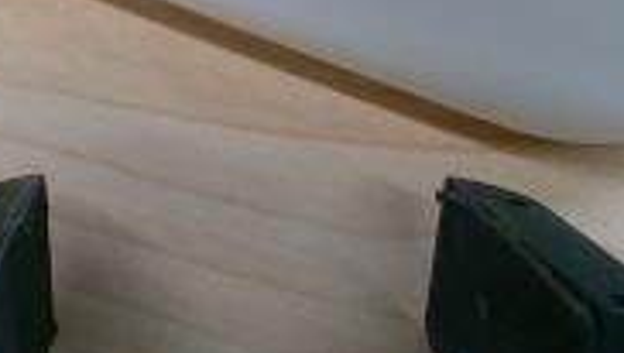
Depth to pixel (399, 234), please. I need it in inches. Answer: 4.7 in
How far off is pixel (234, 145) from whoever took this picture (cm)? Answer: 12.3 cm
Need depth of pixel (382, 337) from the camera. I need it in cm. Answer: 11.2 cm
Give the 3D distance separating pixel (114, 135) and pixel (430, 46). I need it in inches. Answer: 2.0 in
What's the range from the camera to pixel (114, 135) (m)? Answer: 0.120 m
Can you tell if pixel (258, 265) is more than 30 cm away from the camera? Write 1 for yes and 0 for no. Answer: 0
